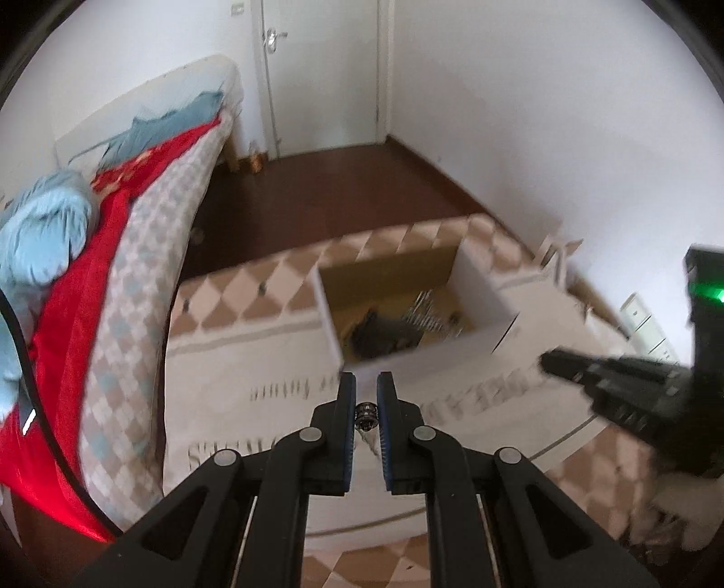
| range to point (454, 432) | 0.24 meters. |
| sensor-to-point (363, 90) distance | 1.60 meters. |
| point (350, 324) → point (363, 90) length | 2.07 meters. |
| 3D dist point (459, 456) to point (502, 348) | 0.28 meters. |
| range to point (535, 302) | 0.35 meters. |
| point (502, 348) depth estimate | 0.30 meters. |
